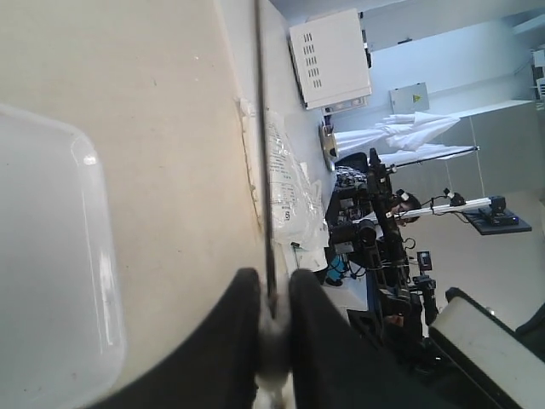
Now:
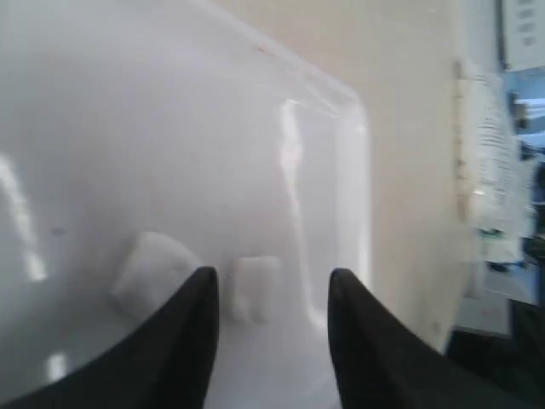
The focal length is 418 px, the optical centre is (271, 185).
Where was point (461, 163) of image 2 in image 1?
[254, 187]
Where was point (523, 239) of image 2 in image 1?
[324, 249]
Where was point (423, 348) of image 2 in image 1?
on the gripper
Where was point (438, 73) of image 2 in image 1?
[215, 113]
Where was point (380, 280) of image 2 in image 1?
[142, 299]
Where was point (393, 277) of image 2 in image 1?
[163, 295]
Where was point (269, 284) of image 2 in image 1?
out of view
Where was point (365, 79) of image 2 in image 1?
[105, 121]
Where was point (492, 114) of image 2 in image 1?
[272, 144]
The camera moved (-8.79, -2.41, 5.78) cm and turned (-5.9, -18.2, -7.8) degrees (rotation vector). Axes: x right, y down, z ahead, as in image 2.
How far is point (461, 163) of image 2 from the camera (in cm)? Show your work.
In image 1: (254, 187)
Lens distortion: small
Corrected for the turn = (254, 187) rotated by (5.9, 18.2, 7.8) degrees = (393, 150)
Disparity in x = 393 - 461 = -68 px
Pixels from centre = 393 - 271 = 122 px
Depth = (focal length · move right - pixels from centre · move ahead) / disparity = (418 · (-8.79) - 122 · 5.78) / (-68) = (-3674.22 - 705.16) / (-68) = -4379.38 / (-68) = 64.4 cm
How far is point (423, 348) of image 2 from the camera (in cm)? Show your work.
In image 1: it moves with the camera, so can't triangulate
Estimated depth ≈ 7.8 cm
